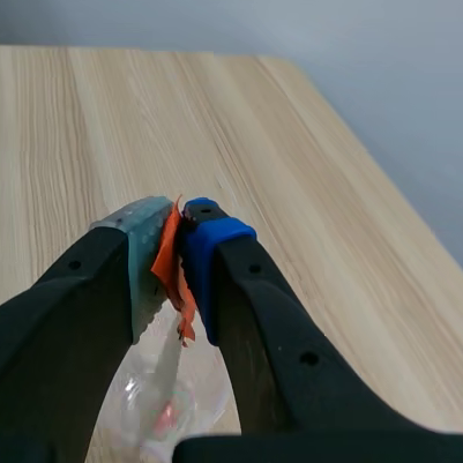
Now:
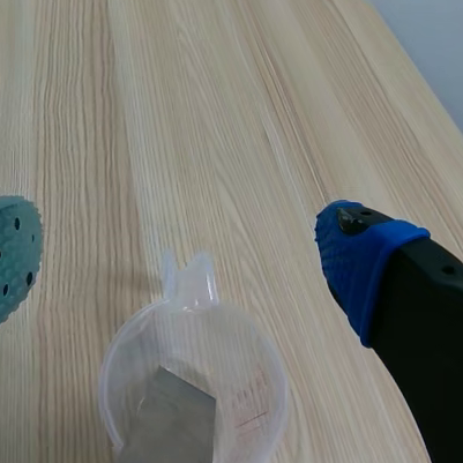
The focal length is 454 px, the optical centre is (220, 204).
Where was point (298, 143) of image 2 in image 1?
[245, 187]
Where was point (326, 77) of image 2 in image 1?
[265, 132]
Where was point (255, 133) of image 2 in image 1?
[209, 181]
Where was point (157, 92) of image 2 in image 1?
[124, 155]
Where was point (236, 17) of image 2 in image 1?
[186, 88]
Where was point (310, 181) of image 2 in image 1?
[257, 217]
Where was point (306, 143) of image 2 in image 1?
[252, 186]
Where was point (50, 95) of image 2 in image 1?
[34, 163]
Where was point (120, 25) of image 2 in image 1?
[89, 102]
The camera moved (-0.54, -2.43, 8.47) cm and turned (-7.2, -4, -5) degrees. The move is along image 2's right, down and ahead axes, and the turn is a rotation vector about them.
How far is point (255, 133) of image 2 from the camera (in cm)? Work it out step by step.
In image 1: (209, 181)
Lens distortion: small
Corrected for the turn = (209, 181) rotated by (7.2, 4, 5) degrees = (245, 124)
Shift in x = 245 - 255 = -10 px
Pixels from centre = 245 - 220 = 25 px
Depth = (focal length × move right - pixels from centre × move ahead) / shift = (454 × (-0.54) - 25 × 8.47) / (-10) = (-245.16 - 211.75) / (-10) = -456.91 / (-10) = 45.7 cm
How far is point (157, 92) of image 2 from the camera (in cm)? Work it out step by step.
In image 1: (124, 155)
Lens distortion: small
Corrected for the turn = (124, 155) rotated by (7.2, 4, 5) degrees = (162, 90)
Shift in x = 162 - 157 = 5 px, too small to triangulate
Depth ≈ 46.1 cm
